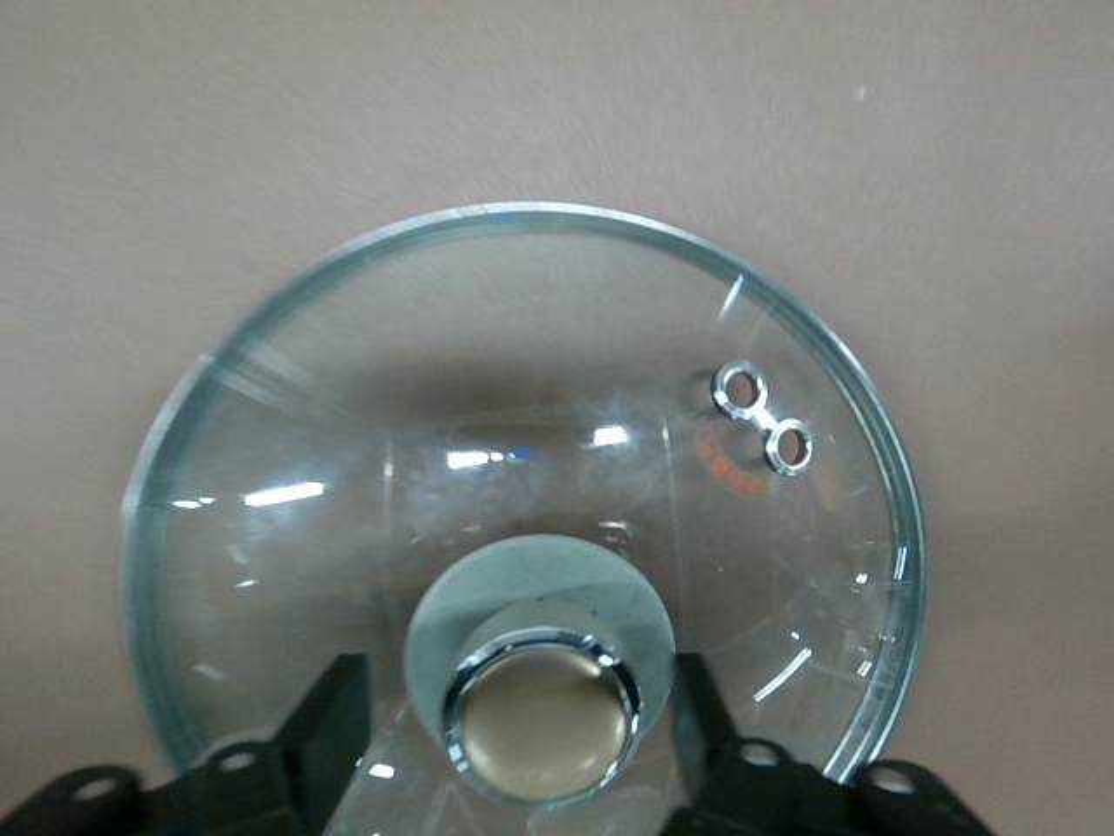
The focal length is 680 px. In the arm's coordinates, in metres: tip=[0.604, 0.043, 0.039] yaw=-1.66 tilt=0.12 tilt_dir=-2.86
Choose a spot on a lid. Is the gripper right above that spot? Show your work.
Lid: at (523, 366)
Going straight down, the gripper lands at: (520, 680)
Gap right in the picture ≈ 0.003 m
Gap up in the picture ≈ 0.072 m
Picture right, in the arm's axes = (cos(yaw), sin(yaw)) = (cos(-1.66), sin(-1.66)) = (-0.089, -0.996)
Picture up, in the arm's axes = (-sin(yaw), cos(yaw)) = (0.996, -0.089)
Move = gap right × picture right + gap up × picture up = 0.003 × (-0.089, -0.996) + 0.072 × (0.996, -0.089) = (0.071, -0.009) m
Target = tip + move = (0.604, 0.043) + (0.071, -0.009) = (0.675, 0.034) m
Distance to move = √(0.071² + (-0.009)²) = 0.072 m
Lined up (within 0.02 m)? 0.072 ≥ 0.02, so no
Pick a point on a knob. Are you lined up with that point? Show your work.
Knob: at (540, 711)
Going straight down, the gripper lands at: (520, 680)
Gap right in the picture ≈ 0.005 m
Gap up in the picture ≈ 0.002 m
Picture right, in the arm's axes = (cos(yaw), sin(yaw)) = (cos(-1.66), sin(-1.66)) = (-0.089, -0.996)
Picture up, in the arm's axes = (-sin(yaw), cos(yaw)) = (0.996, -0.089)
Move = gap right × picture right + gap up × picture up = 0.005 × (-0.089, -0.996) + 0.002 × (0.996, -0.089) = (0.002, -0.005) m
Target = tip + move = (0.604, 0.043) + (0.002, -0.005) = (0.606, 0.038) m
Distance to move = √(0.002² + (-0.005)²) = 0.005 m
Lined up (within 0.02 m)? 0.005 < 0.02, so yes
